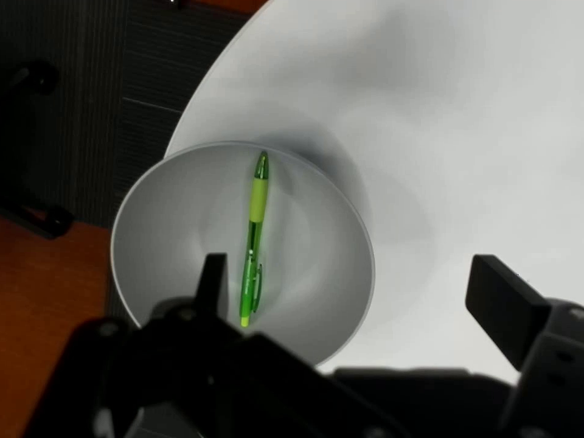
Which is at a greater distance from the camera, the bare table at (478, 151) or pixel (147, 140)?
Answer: pixel (147, 140)
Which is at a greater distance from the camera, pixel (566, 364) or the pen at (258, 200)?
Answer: pen at (258, 200)
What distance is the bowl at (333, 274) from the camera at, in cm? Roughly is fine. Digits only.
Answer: 33
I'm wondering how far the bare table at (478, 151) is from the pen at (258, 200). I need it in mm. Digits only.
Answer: 153
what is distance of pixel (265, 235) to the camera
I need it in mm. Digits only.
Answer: 344
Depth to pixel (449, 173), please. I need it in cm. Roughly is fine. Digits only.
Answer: 32
